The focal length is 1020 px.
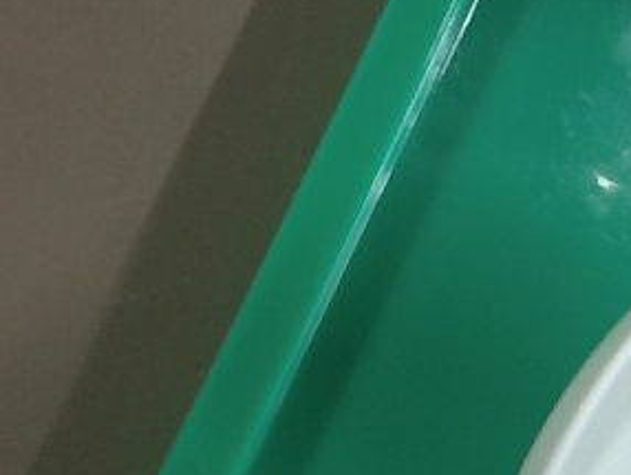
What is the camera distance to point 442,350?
9.42 inches

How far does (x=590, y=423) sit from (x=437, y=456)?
0.284 ft

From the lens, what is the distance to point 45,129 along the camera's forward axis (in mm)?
218

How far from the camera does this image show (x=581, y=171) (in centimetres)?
24.4

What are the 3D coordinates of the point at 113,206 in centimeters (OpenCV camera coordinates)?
(-4.3, -0.7, 22.2)

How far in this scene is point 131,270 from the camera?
8.81 inches

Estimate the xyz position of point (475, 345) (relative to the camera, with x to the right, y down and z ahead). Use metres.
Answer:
(0.038, 0.026, 0.241)

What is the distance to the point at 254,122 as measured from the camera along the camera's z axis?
0.228m

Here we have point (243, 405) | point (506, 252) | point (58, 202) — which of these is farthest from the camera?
point (506, 252)

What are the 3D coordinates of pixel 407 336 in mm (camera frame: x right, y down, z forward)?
(21, 23, 237)

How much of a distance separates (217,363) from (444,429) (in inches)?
2.72

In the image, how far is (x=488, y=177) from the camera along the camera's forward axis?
239 millimetres

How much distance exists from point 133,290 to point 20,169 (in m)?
0.034

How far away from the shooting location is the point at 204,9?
0.733 ft

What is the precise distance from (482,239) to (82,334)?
92mm

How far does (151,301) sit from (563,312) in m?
0.098

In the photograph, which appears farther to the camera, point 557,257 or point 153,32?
point 557,257

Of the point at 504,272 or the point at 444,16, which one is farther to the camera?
the point at 504,272

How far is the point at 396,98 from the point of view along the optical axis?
0.199 metres

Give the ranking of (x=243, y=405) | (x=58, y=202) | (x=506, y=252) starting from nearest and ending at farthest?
(x=243, y=405) → (x=58, y=202) → (x=506, y=252)

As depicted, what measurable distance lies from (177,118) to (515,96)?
0.079 meters

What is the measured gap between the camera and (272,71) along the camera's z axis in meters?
0.228

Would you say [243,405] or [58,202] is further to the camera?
[58,202]
